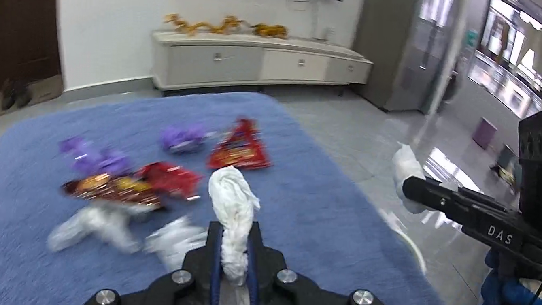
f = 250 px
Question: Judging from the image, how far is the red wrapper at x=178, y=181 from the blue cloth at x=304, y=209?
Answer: It's about 15.9 centimeters.

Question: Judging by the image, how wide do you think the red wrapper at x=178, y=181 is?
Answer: roughly 3.3 centimeters

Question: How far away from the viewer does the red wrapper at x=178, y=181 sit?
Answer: It's roughly 27.4 centimeters from the lens.

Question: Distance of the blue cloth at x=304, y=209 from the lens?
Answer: Somewhere near 30.5 centimeters.

